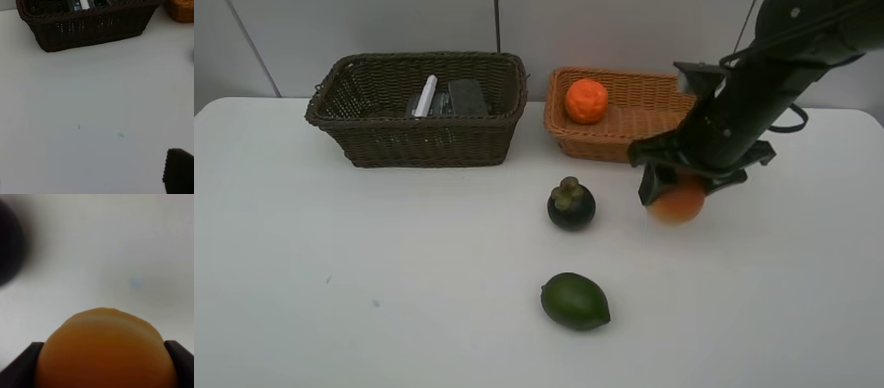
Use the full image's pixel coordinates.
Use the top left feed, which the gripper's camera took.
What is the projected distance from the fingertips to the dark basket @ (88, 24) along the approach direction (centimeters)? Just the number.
40.6

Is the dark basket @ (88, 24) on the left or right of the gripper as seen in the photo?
right

